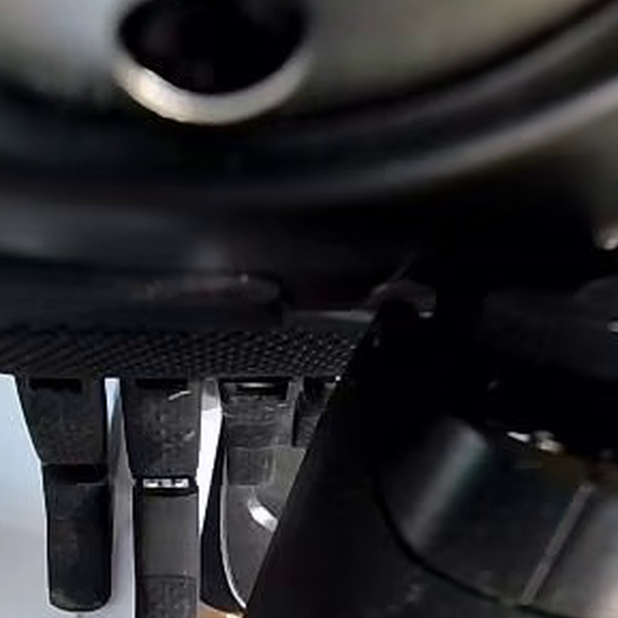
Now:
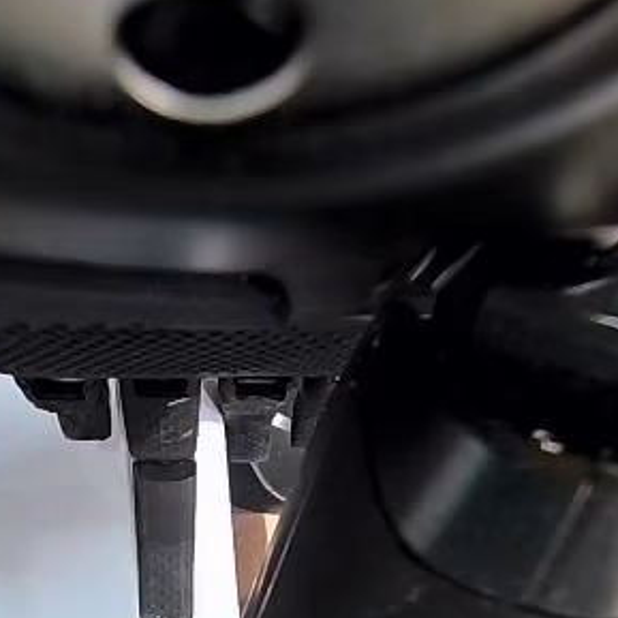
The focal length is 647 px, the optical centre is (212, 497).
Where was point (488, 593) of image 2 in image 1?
on the gripper
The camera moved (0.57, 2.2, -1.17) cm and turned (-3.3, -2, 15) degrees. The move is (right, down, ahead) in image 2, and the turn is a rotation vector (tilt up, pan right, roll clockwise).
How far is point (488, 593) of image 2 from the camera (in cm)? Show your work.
Same point in image 1: it moves with the camera, so can't triangulate
Depth by eye ≈ 6.4 cm
